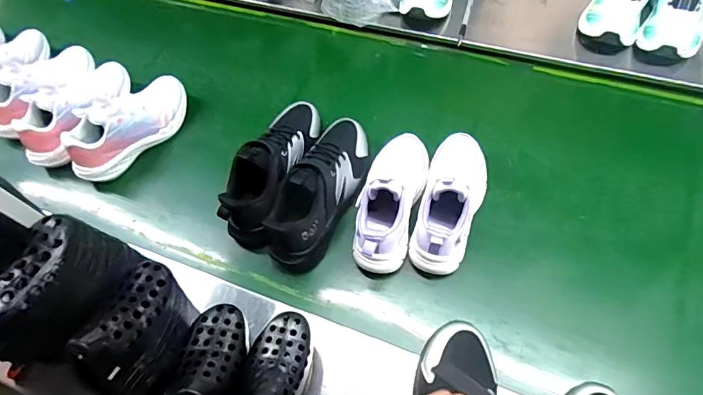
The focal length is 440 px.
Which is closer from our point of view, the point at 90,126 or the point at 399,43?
the point at 90,126

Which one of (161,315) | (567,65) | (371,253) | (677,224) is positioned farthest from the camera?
(567,65)

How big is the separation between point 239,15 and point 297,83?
0.915 feet

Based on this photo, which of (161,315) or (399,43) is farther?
(399,43)

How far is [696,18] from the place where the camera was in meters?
0.723

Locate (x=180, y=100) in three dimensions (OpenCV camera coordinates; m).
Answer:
(-0.311, -0.177, 0.809)

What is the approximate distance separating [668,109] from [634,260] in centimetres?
29.7

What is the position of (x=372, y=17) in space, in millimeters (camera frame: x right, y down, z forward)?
(41, -355, 876)

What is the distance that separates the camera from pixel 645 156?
2.437ft

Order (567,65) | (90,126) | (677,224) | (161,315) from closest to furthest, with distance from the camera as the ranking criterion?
(161,315) < (677,224) < (90,126) < (567,65)

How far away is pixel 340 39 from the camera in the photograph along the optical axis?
0.914 m

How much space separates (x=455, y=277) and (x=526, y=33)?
1.731 ft

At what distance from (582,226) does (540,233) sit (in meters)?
0.065

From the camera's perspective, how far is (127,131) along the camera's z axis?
755 mm

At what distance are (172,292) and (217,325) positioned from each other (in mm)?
64

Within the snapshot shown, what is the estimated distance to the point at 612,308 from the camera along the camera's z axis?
607mm

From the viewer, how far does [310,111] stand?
0.749 meters

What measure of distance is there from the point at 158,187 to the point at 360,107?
395 mm

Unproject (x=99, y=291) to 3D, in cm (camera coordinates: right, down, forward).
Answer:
(-29.2, 10.9, 51.4)

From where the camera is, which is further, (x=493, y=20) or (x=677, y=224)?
(x=493, y=20)

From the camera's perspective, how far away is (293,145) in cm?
69.8

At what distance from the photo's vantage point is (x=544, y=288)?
62.8 centimetres

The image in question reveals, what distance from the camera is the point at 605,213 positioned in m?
0.674
